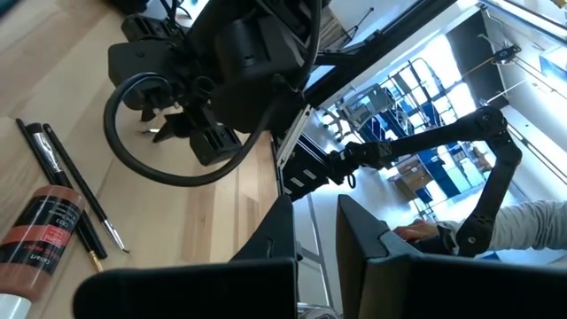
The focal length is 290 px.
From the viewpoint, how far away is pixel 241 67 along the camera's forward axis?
0.193m

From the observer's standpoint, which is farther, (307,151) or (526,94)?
(526,94)

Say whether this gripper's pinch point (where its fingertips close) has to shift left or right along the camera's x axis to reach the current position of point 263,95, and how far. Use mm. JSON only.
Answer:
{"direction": "left", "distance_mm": 26}

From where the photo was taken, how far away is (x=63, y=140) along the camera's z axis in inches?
10.53

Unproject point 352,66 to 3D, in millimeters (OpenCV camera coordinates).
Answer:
(130, -188, 560)

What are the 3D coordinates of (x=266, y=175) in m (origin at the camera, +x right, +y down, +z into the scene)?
(-0.036, 0.023, 0.535)

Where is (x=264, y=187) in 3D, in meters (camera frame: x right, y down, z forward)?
(-0.037, 0.044, 0.505)

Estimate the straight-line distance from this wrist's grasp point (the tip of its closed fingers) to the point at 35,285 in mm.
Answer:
185

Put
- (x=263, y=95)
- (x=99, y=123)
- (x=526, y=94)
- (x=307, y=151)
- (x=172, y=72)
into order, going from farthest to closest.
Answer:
(x=526, y=94), (x=307, y=151), (x=99, y=123), (x=172, y=72), (x=263, y=95)

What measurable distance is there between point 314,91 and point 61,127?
0.445m

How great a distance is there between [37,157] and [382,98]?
4711 millimetres

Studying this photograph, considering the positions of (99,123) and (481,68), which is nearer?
(99,123)

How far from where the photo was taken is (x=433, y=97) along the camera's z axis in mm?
4525

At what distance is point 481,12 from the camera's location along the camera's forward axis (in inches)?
167.71

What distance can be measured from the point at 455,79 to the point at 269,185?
4.945m

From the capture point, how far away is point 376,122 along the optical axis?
459.3 centimetres

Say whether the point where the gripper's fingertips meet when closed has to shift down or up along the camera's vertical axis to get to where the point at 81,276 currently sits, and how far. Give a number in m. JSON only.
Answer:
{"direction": "down", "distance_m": 0.069}

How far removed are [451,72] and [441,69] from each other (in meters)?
0.159

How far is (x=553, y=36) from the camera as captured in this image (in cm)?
243.4

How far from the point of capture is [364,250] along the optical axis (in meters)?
0.065

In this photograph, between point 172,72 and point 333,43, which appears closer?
point 172,72

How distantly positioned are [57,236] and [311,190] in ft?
2.144

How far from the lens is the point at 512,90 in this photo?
4436 mm

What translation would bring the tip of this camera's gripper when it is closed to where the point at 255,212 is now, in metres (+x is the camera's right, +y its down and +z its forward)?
(-0.056, 0.058, 0.337)

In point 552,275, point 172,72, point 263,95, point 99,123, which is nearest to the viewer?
point 552,275

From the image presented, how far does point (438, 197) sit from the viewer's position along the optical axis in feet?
15.956

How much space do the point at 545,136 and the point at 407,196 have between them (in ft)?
7.053
